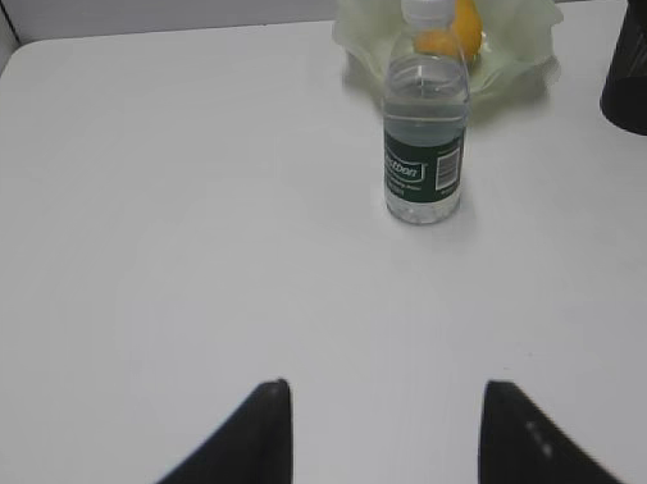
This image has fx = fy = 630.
Q: fingertips to the bottle, forward component along the gripper's pointing direction only?
A: 314 millimeters
Q: My fingers vs the bottle: how far apart, left to right?
A: right 30 millimeters
Q: Homework: in the wrist camera image, how far above or below the gripper axis is the bottle?
A: up 37 millimeters
